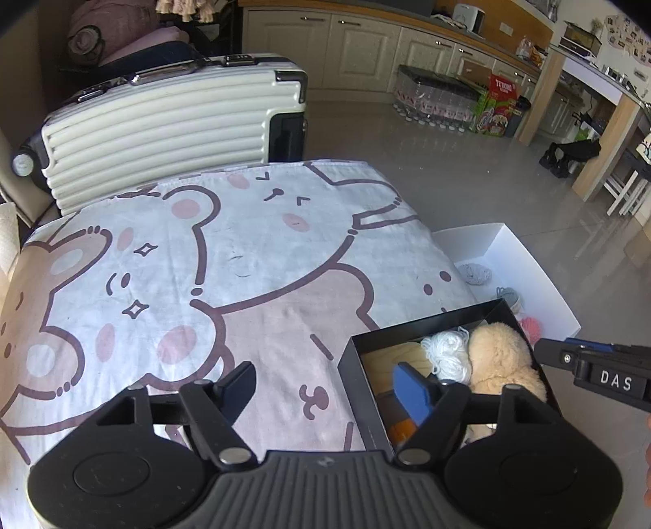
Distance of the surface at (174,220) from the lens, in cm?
41.1 cm or so.
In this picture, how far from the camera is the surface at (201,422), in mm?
72 mm.
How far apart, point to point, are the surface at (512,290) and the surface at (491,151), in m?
Just about 1.026 m.
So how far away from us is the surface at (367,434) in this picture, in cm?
It's about 25.7 cm away.
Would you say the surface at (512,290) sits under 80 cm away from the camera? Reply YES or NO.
YES
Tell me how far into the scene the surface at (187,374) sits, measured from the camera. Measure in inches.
About 11.3 in from the camera.
